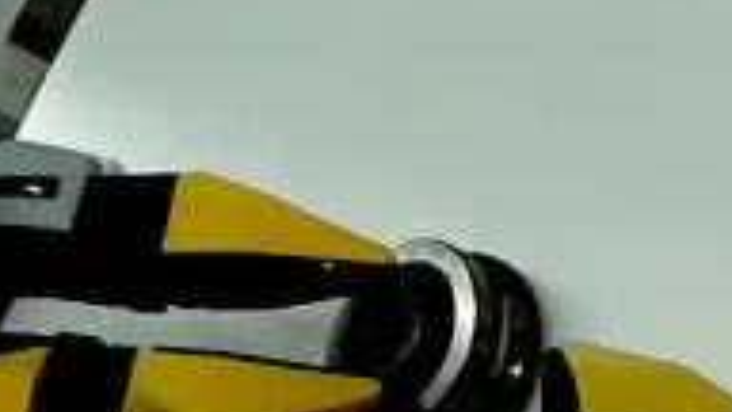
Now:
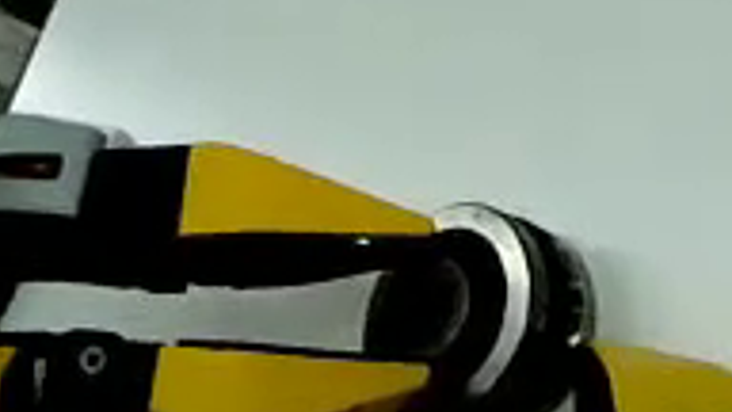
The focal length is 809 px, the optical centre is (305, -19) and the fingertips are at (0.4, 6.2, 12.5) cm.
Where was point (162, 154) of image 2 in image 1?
[151, 181]
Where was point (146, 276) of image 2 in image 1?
[130, 298]
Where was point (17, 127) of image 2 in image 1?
[19, 152]
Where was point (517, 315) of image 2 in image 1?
[463, 341]
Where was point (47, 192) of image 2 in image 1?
[44, 210]
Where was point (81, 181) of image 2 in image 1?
[76, 201]
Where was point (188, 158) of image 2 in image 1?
[175, 184]
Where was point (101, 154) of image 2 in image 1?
[95, 179]
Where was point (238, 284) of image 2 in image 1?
[212, 306]
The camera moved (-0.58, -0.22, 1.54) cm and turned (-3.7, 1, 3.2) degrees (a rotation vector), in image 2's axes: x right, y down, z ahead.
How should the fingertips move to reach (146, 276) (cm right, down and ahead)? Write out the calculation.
In image 1: (130, 298)
Lens distortion: too large to triangulate
Estimated depth ≈ 15.3 cm
Right of the camera ≈ -3.2 cm
Down from the camera ≈ 5.9 cm
From the fingertips = (right, down, depth) - fingertips = (-3.2, 5.9, 15.3) - (0.4, 6.2, 12.5) = (-3.6, -0.3, 2.8) cm
Between the fingers? no
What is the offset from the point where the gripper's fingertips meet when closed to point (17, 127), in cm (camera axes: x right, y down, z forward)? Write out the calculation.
In image 1: (19, 152)
Lens distortion: too large to triangulate
Estimated depth ≈ 16.6 cm
Right of the camera ≈ -6.3 cm
Down from the camera ≈ 3.2 cm
From the fingertips = (right, down, depth) - fingertips = (-6.3, 3.2, 16.6) - (0.4, 6.2, 12.5) = (-6.7, -3.0, 4.1) cm
Between the fingers? no
